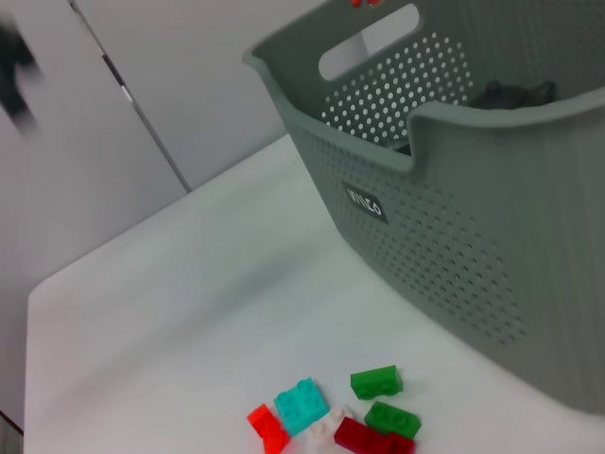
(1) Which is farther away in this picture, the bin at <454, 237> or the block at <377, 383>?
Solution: The block, by depth.
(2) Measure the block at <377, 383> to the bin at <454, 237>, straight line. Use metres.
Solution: Straight line: 0.132 m.
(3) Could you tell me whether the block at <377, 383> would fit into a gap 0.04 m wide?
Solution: yes
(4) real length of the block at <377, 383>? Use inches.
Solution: It measures roughly 1.3 in.
